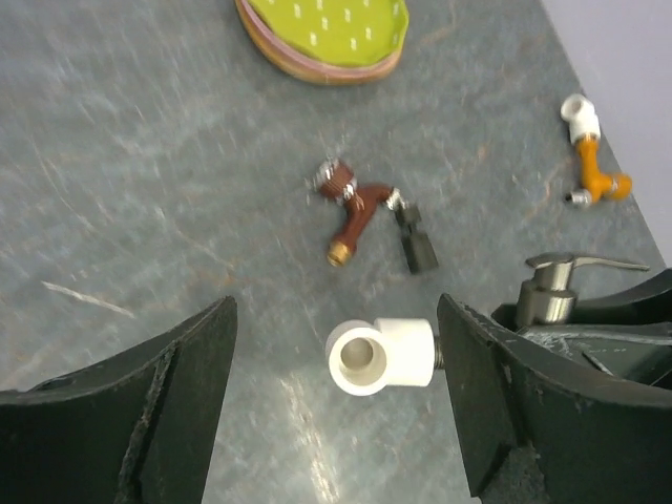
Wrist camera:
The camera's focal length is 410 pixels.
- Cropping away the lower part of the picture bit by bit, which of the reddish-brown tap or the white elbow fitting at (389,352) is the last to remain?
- The reddish-brown tap.
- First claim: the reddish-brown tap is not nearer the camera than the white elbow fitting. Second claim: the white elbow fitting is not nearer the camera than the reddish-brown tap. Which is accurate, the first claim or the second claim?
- The first claim.
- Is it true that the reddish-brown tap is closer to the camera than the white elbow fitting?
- No.
